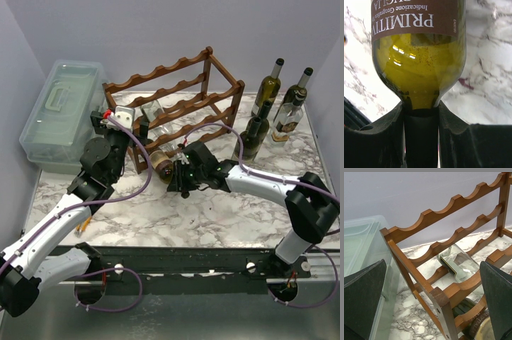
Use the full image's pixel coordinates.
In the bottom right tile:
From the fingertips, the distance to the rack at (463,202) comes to 32.9 cm.
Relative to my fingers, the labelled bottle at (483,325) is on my right.
